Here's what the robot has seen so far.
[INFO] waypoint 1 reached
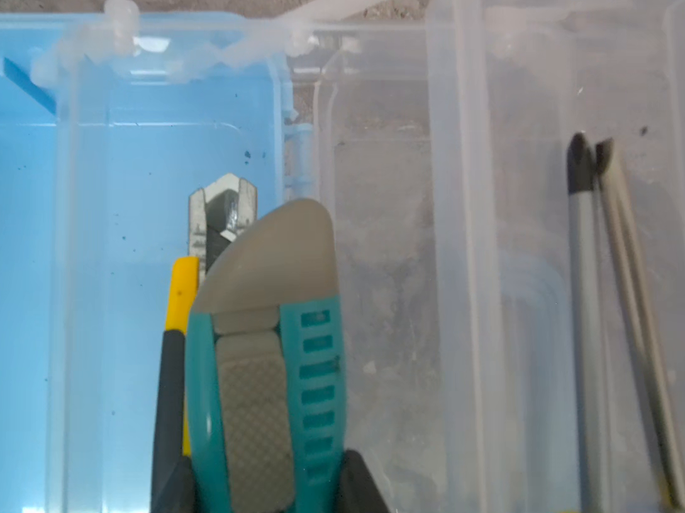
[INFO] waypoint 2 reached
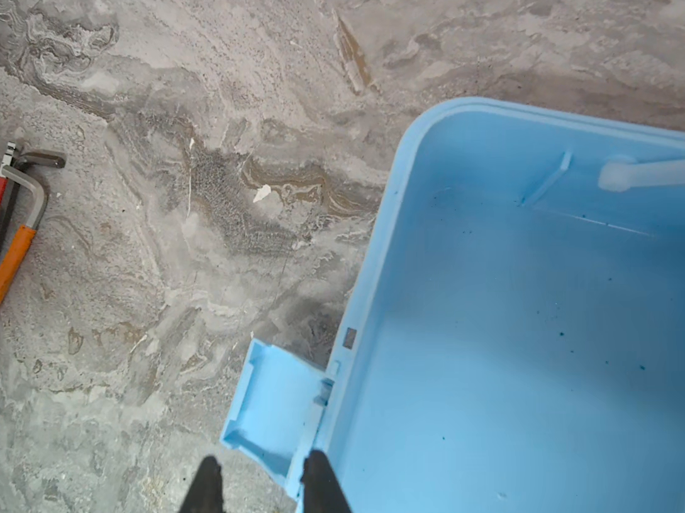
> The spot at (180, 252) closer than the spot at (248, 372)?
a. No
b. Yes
a
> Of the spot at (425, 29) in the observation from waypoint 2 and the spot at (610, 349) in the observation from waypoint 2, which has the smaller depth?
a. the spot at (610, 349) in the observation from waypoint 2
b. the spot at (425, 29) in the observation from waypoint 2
a
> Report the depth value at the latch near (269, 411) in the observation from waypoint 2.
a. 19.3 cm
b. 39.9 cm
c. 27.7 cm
a
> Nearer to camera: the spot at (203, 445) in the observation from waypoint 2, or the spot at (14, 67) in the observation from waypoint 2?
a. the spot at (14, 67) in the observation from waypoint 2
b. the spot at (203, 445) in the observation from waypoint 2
b
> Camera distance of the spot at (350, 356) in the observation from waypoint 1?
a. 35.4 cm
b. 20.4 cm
b
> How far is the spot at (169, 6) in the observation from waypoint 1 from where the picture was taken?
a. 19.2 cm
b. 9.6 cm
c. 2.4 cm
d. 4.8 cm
a
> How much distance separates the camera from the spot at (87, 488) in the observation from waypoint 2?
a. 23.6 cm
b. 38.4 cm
a
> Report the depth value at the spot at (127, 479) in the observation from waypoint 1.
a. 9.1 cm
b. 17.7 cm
b
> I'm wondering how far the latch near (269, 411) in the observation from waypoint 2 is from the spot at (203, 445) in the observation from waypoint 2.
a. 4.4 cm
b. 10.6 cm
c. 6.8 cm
c
